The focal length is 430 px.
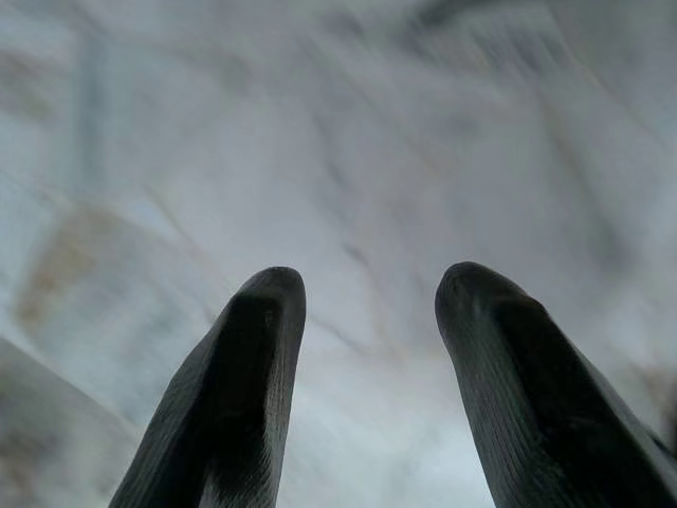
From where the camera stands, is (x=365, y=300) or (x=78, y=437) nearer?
(x=365, y=300)

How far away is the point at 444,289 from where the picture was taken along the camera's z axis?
0.10 m

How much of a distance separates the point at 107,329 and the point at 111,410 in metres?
0.15

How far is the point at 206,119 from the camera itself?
0.81 meters

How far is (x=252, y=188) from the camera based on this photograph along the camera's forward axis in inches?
31.39

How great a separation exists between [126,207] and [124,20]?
1.228 feet

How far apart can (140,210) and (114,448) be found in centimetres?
46.0

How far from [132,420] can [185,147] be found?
52.9 centimetres

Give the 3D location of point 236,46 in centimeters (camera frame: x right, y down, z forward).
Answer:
(-20.0, -40.0, 81.4)

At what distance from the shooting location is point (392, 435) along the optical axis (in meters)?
0.67

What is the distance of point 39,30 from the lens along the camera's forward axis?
34.81 inches

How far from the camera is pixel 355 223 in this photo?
0.74m

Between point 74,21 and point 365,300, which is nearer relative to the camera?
point 365,300

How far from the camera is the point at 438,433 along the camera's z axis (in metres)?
0.66

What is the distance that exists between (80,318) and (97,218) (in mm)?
198

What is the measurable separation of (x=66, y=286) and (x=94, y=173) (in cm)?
23.0

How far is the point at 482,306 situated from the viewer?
0.256ft

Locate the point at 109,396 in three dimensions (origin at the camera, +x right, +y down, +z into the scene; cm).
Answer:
(-44.9, 27.0, 83.2)

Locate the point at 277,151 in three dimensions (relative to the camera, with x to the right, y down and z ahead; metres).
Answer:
(-0.119, -0.193, 0.797)

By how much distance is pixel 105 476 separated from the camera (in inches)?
32.77

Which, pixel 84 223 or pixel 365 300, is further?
pixel 84 223
